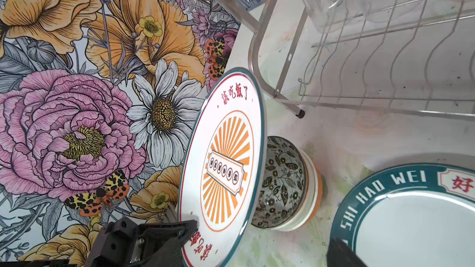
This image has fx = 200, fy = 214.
Looking at the gripper, is the dish rack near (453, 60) off to its left or its right?
Right
Looking at the gripper, is the teal-rimmed plate near (222, 173) off to its left or its right?
Left
On the wrist camera, does the arm need to shift up or down to be pointed dead at the dish rack?
Up
